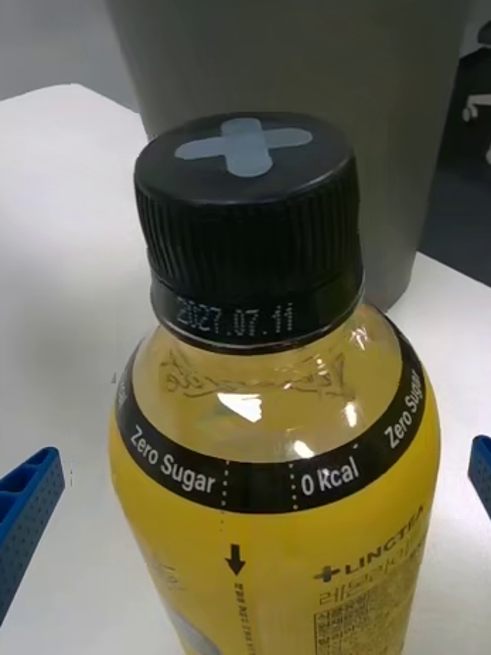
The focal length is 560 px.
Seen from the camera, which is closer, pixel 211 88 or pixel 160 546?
pixel 160 546

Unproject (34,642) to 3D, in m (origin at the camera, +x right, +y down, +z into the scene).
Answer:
(-0.084, 0.126, 0.230)

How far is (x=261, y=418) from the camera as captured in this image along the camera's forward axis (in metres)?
0.084

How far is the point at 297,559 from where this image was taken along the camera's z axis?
8.5cm

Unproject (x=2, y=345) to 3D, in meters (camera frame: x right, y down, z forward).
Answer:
(-0.158, 0.012, 0.368)

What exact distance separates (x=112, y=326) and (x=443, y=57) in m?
0.251

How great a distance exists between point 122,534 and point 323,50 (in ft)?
0.751

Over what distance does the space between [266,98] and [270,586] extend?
0.203 meters

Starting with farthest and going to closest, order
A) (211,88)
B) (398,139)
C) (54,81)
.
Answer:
(54,81)
(398,139)
(211,88)

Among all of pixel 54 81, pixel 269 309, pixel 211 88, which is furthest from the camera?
pixel 54 81

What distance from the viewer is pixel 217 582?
0.089 m

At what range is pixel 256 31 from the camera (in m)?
0.214

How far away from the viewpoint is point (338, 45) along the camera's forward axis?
217 millimetres

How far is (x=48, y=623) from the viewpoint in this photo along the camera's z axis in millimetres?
236

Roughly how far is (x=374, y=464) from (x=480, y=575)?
0.184 metres

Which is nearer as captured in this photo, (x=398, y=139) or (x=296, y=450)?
(x=296, y=450)

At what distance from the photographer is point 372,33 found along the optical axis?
216mm

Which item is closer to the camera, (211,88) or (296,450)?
(296,450)

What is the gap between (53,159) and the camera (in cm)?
58.1

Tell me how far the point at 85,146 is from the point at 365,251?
16.12 inches

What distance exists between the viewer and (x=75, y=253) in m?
0.442

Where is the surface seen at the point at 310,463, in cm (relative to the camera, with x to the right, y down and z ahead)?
(1.0, 2.0, 8.3)

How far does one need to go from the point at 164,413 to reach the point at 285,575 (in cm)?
3.1
